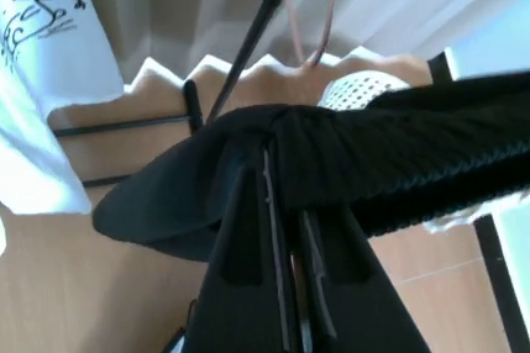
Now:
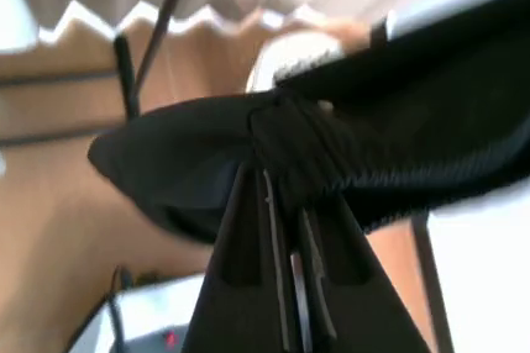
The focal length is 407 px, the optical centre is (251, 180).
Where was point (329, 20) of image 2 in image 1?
[386, 59]
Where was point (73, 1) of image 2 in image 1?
[148, 59]
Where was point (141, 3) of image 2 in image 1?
[208, 57]
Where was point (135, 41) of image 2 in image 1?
[203, 89]
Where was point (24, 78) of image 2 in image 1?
[106, 127]
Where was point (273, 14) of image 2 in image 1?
[331, 56]
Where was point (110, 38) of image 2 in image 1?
[180, 88]
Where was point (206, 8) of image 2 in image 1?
[267, 54]
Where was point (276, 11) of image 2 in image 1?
[333, 54]
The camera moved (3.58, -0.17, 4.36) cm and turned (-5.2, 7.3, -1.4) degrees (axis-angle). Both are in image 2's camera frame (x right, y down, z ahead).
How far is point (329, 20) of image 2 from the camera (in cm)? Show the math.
Same point in image 1: (386, 59)
Lens distortion: small
Without the rotation = (386, 59) rotated by (5.2, -7.3, 1.4) degrees = (337, 25)
Disparity in x = 337 - 329 = 8 px, too small to triangulate
Depth ~ 151.6 cm
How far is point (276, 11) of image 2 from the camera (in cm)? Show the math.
Same point in image 1: (333, 54)
Lens distortion: small
Without the rotation = (333, 54) rotated by (5.2, -7.3, 1.4) degrees = (285, 16)
Disparity in x = 285 - 276 = 9 px, too small to triangulate
Depth ~ 139.2 cm
